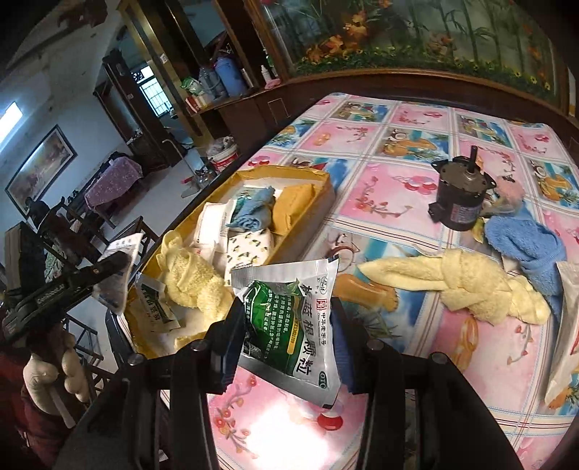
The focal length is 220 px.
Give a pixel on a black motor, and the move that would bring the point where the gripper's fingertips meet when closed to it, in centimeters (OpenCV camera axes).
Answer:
(460, 199), offset (16.5, -8.0, 3.4)

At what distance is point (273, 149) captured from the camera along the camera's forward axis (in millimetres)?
426

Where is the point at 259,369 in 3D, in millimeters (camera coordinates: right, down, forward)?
(-15, 68, 108)

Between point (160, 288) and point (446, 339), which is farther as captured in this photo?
point (160, 288)

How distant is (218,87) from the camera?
4.427ft

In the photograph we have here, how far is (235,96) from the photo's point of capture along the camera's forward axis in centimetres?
135.9

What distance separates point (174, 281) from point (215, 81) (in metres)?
1.736

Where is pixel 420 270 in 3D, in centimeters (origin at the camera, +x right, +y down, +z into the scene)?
(11.4, 2.2, 16.6)

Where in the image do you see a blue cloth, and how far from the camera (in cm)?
(253, 210), 25.6 cm

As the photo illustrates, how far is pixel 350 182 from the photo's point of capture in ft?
0.976

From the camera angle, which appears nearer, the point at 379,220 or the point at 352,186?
the point at 379,220

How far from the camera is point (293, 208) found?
0.253 meters

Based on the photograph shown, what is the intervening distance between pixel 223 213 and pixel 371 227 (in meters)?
0.193

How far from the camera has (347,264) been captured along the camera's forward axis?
221 millimetres

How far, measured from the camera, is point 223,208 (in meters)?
0.302

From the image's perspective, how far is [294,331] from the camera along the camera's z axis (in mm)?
109

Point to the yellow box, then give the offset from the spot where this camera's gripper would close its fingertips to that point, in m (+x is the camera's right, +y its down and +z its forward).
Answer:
(318, 195), offset (0.034, -0.091, 0.112)

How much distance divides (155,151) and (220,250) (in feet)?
12.582

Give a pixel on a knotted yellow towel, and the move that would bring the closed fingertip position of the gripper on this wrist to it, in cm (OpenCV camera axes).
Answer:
(467, 286), offset (14.2, -0.4, 0.3)

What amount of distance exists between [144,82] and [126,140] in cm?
139.9

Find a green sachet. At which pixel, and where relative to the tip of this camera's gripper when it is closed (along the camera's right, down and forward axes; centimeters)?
(156, 300), offset (-15.2, 2.8, 9.2)

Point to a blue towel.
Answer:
(525,246)

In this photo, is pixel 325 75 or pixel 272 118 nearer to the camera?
pixel 325 75
